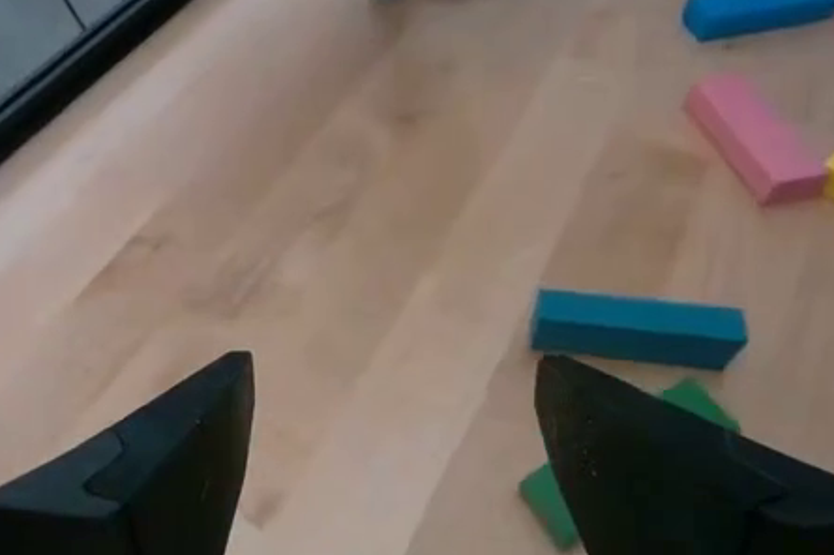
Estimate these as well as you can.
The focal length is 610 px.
Prompt: Once the picture is rotated 180 degrees, which would have the smaller top-origin y pixel value, the pink bar at pixel (756, 135) or the teal bar at pixel (638, 327)?
Response: the teal bar

Prompt: Using screen coordinates where y increases downward, is the dy needed to move a cursor from the teal bar at pixel (638, 327) to the pink bar at pixel (756, 135) positive or negative?
Response: negative

